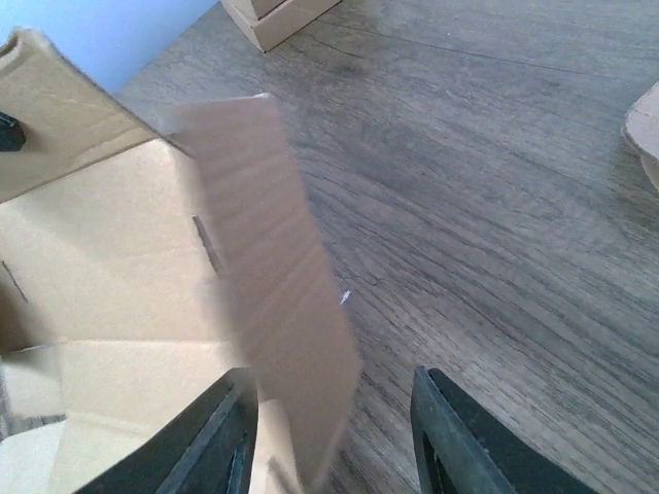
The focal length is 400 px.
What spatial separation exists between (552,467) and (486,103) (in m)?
0.281

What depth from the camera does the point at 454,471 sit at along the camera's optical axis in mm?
67

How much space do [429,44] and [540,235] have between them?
210 mm

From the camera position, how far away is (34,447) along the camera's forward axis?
25.6cm

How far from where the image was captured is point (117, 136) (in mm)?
144

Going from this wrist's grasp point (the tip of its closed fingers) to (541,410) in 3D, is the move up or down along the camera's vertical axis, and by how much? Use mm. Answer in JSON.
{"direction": "down", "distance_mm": 40}

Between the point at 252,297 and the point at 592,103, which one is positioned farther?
the point at 592,103

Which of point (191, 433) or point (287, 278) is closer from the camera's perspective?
point (191, 433)

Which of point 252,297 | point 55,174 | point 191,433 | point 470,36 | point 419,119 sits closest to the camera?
point 191,433

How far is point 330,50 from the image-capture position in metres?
0.399

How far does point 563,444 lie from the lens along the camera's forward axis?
17.1cm

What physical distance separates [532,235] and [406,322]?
0.086 m

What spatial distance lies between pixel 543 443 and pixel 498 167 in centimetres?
16.0

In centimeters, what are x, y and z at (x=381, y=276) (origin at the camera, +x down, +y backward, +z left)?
(1.8, -24.7, -3.3)

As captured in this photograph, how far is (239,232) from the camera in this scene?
14.3 centimetres

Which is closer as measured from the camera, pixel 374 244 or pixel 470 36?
pixel 374 244

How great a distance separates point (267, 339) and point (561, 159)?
20.9 centimetres

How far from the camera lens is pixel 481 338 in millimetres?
206

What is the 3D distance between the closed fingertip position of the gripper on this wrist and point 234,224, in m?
0.072

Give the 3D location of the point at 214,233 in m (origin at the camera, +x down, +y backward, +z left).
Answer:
(-0.005, -0.139, 0.039)

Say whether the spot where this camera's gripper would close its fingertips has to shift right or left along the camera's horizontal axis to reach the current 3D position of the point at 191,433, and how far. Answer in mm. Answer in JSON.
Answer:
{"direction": "left", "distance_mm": 23}

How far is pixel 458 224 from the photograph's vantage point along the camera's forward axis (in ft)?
0.804

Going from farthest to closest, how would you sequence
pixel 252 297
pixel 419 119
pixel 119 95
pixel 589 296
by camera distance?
pixel 119 95, pixel 419 119, pixel 589 296, pixel 252 297

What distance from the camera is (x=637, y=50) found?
0.259 meters

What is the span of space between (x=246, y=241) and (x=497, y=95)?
0.233m

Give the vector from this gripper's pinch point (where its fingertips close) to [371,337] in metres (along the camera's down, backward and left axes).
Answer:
(0.017, -0.135, -0.023)

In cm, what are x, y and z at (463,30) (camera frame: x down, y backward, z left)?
(-18.3, -33.6, -11.5)
